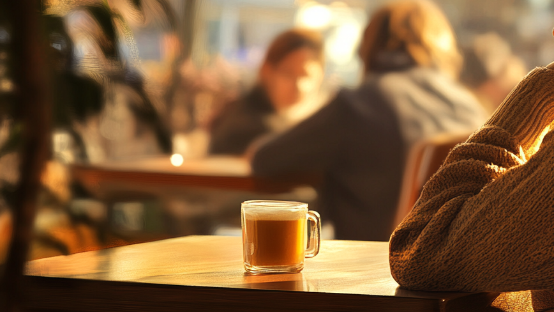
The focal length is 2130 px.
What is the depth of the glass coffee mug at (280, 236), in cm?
270.8
